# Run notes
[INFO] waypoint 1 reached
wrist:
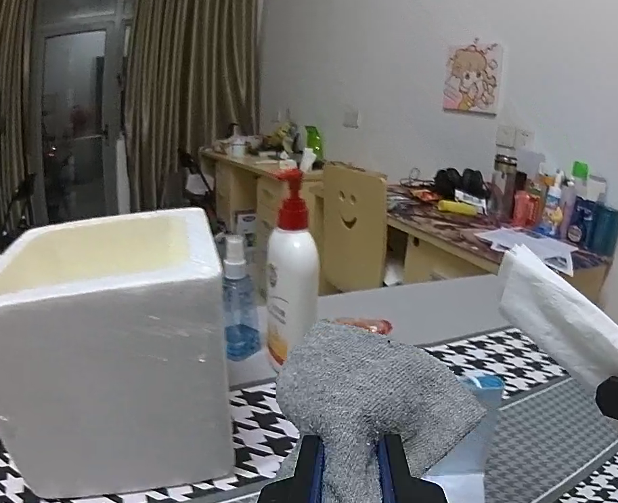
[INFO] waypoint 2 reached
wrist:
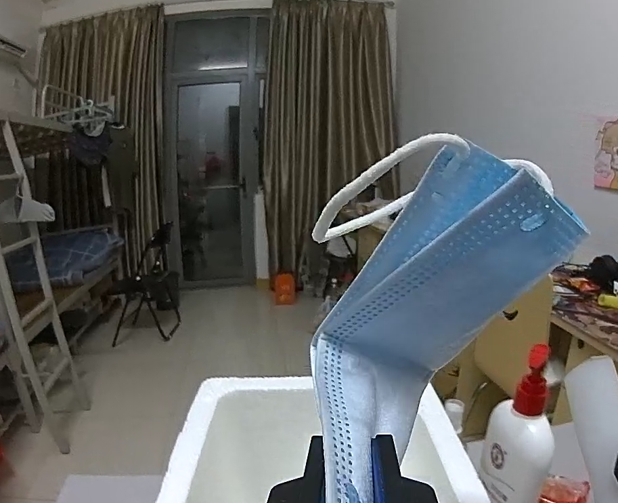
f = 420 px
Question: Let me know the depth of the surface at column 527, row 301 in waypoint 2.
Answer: 1.04 meters

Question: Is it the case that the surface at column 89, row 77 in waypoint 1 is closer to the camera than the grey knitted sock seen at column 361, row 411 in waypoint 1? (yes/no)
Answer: No

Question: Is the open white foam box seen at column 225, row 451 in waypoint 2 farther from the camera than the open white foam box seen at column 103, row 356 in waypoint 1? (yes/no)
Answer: Yes

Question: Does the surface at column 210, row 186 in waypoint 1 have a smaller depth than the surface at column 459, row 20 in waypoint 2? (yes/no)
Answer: No

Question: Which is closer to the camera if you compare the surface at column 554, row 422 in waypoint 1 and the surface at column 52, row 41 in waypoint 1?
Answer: The surface at column 554, row 422 in waypoint 1

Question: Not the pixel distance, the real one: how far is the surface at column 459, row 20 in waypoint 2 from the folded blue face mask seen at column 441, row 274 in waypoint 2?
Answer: 3.00 meters

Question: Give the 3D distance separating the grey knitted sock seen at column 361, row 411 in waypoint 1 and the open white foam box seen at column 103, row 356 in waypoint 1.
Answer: 0.17 meters

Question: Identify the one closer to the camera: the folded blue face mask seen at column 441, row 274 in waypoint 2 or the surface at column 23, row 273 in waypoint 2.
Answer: The folded blue face mask seen at column 441, row 274 in waypoint 2

